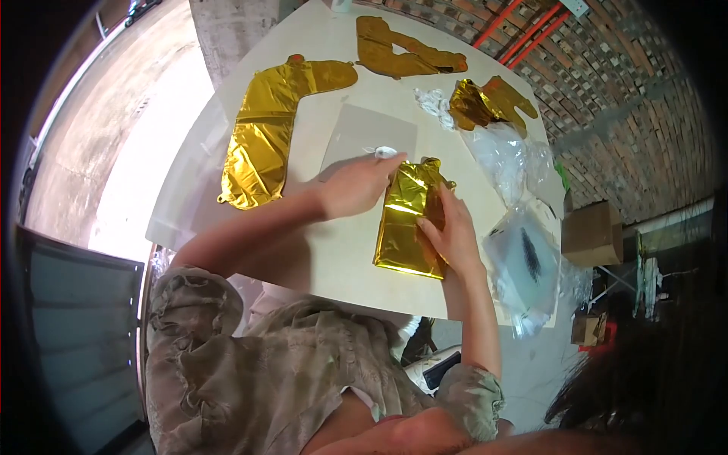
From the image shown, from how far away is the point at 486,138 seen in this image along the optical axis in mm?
466

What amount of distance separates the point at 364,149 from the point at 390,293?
0.266 meters

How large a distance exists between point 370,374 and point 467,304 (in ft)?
0.626

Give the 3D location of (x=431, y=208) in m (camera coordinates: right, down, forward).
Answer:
(0.110, -0.061, 0.422)

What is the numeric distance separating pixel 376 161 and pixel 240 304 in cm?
28.8

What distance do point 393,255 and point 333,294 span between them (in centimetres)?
11.7

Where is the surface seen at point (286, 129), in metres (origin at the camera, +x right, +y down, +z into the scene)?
(-0.162, -0.214, 0.388)

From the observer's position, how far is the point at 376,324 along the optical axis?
0.565m

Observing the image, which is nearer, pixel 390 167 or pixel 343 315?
pixel 390 167

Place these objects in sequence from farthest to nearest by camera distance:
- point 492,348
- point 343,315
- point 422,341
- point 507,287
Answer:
point 422,341, point 343,315, point 507,287, point 492,348

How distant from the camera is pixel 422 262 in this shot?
1.306 feet

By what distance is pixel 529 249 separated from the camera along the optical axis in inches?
18.36

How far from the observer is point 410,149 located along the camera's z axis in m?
0.441

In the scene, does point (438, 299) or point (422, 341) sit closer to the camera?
point (438, 299)

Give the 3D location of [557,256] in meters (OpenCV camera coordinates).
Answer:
(0.523, 0.042, 0.503)

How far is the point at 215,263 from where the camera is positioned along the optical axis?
0.258m

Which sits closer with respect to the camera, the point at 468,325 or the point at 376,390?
the point at 376,390

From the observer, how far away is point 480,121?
0.502 meters

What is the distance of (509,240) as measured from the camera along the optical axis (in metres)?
0.454

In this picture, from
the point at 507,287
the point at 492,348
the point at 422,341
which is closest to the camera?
the point at 492,348

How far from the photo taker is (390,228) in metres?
0.397

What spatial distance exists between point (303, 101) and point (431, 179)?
313 millimetres

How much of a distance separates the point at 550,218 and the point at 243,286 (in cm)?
127.1
